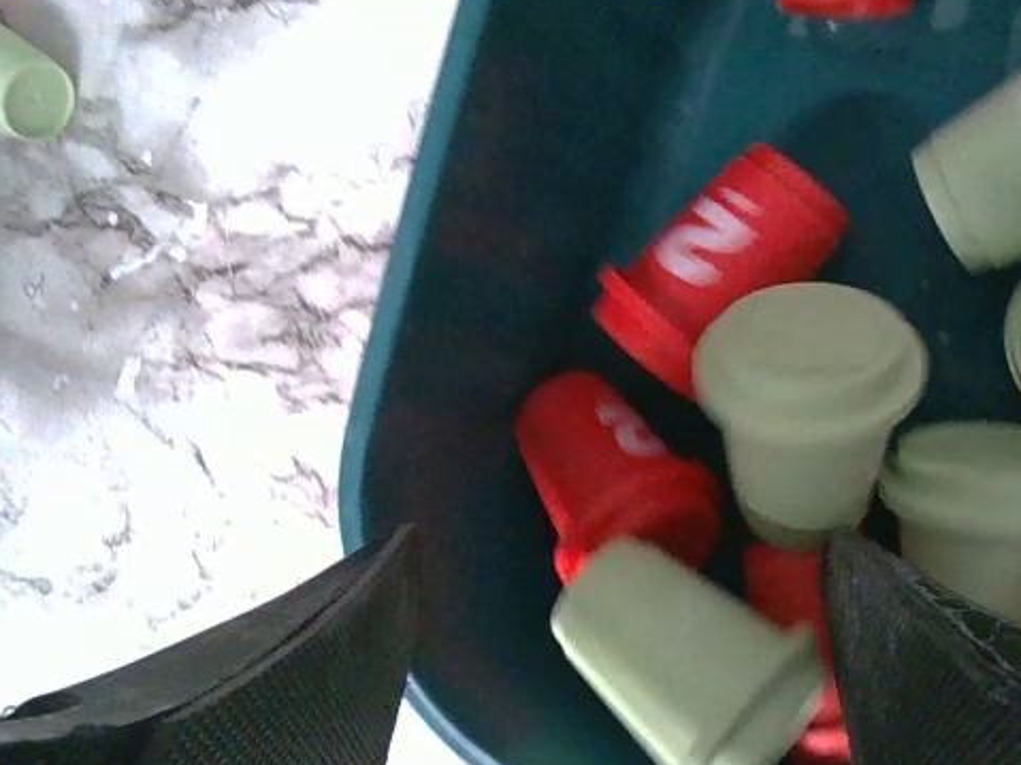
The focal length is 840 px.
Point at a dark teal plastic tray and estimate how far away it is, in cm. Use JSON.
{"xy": [617, 64], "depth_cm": 14.6}
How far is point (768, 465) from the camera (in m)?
0.131
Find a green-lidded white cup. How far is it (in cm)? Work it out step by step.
Pixel: (717, 689)
Edges: (578, 572), (780, 758)
Span in pixels = sqrt((780 - 578)^2 + (758 - 572)^2) = 275 px
True span: about 4.5 cm
Depth = focal length * true span / span in pixels = 840 * 4.5 / 275 = 13.7 cm
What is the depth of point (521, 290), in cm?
15.1
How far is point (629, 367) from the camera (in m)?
0.179
